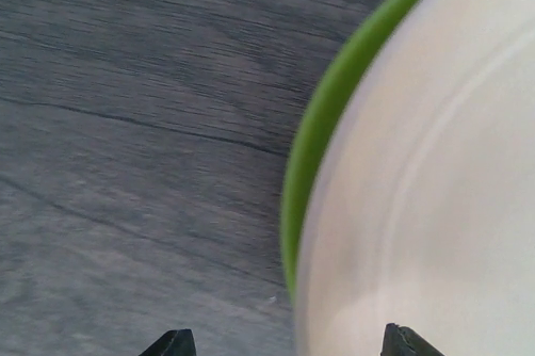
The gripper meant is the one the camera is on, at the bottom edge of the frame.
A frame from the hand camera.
What advance is still needed to bring the fingertips level with the green-edged plate at (340, 80) (mm)? Just the number. Answer: 49
What advance is still needed to bring the fingertips level with the tan plate at (464, 223) (mm)? Just the number. Answer: 40
Relative to the gripper, how far over to the left or right is the tan plate at (464, 223) (mm)? Just the number. Positive means right. Answer: 53
Estimate the vertical offset, in the gripper frame, from the end-effector axis to the green-edged plate at (340, 80). In mm, please. Just the number. Use signs: + is up. Answer: 53
How far must the arm move sideways so the gripper is aligned with the green-edged plate at (340, 80) (mm)? Just the number. Count right as positive. Answer: 14
In the picture from the camera on the wrist, what's the up/down difference between the tan plate at (464, 223) and the gripper's direction line (mm)? Just the number. Count up as positive. Answer: 12
